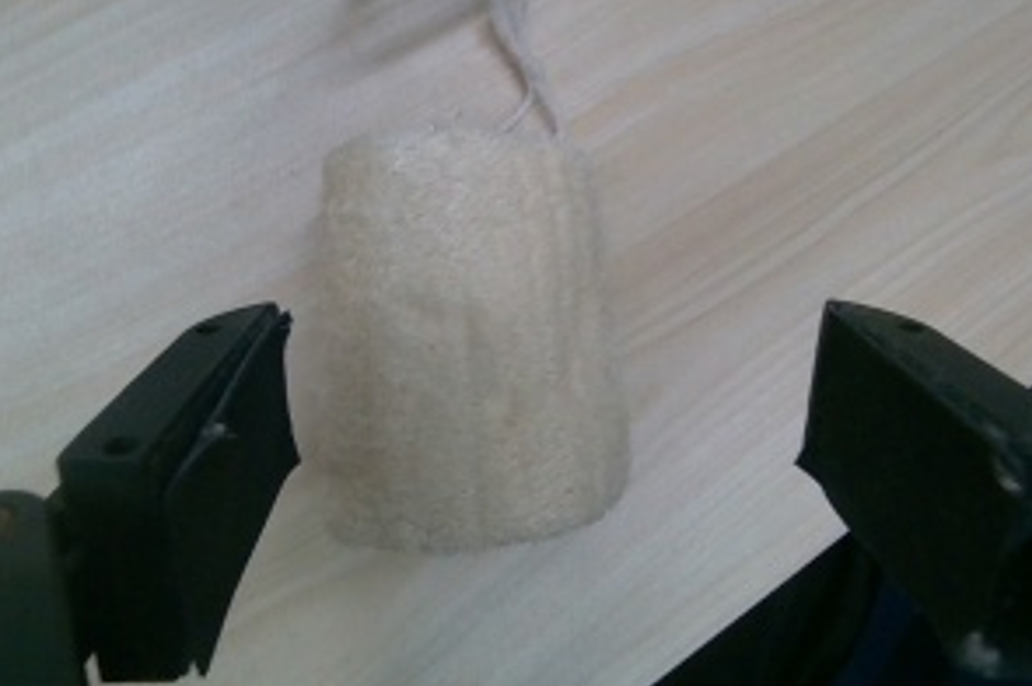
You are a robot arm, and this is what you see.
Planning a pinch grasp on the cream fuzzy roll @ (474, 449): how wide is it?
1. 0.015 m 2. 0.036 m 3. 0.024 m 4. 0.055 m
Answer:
4
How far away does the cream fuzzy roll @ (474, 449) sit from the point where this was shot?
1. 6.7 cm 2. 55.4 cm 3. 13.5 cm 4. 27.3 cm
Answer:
3
